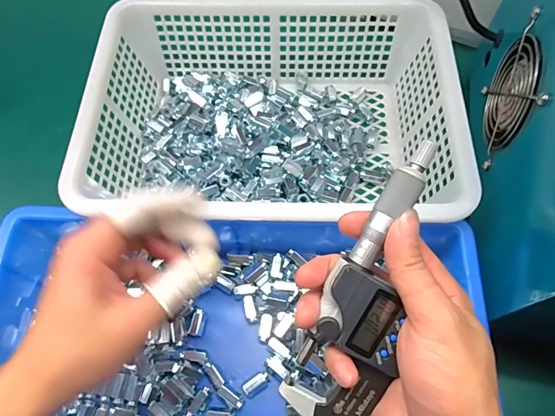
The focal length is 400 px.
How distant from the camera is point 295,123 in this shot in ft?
1.332

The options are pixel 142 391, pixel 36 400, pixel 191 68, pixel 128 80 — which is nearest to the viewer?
pixel 36 400

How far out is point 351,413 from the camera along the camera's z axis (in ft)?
0.709

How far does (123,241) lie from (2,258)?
5.92 inches

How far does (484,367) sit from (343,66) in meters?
0.344

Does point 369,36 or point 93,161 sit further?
point 369,36

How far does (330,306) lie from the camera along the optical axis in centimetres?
21.1

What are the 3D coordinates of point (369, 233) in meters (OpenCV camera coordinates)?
(0.049, 0.014, 0.210)

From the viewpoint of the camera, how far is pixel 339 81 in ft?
1.457

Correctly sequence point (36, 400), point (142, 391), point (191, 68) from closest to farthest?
point (36, 400)
point (142, 391)
point (191, 68)

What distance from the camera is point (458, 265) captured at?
301mm

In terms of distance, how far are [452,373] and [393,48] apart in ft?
1.133

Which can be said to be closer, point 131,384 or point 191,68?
point 131,384

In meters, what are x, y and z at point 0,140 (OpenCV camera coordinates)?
(-0.306, -0.074, 0.443)

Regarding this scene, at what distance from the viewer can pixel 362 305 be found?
20.3 cm

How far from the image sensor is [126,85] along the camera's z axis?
0.387 metres

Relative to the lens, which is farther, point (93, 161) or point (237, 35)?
point (237, 35)

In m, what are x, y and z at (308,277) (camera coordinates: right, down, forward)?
(0.017, 0.037, 0.212)

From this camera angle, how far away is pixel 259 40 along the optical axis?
41.5 centimetres

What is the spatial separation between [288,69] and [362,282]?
0.991 feet

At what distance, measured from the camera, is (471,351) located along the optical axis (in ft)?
0.571

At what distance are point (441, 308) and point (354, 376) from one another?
0.189ft

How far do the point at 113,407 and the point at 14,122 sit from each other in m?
0.341
